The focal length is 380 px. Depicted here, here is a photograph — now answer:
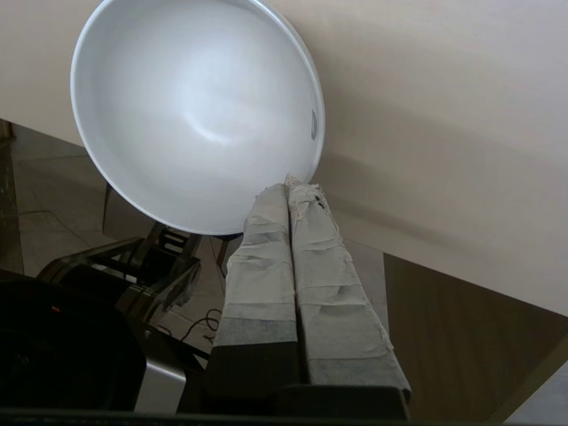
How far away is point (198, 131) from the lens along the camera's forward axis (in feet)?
0.673

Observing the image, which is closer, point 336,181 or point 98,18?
point 98,18

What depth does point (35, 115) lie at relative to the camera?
24.2cm

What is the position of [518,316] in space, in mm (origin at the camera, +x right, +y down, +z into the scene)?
(229, 102, 386)

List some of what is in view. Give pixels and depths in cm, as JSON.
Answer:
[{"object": "dish", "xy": [196, 112], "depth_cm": 20.3}]

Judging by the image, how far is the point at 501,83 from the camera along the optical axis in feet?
0.633

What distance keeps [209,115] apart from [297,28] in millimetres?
64

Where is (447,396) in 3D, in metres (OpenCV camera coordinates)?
(0.200, 0.226, 0.478)

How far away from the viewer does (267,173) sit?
19.8cm

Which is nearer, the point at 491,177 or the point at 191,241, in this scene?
the point at 491,177

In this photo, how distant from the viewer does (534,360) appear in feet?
1.142

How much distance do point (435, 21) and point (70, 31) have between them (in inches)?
7.78

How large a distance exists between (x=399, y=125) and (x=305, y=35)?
6.9 centimetres

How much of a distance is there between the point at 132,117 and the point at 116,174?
0.104 feet

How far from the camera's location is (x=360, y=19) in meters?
0.187

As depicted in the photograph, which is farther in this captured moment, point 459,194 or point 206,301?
point 206,301

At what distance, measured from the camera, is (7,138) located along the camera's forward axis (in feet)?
4.465

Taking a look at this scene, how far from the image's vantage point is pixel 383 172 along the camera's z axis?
227mm
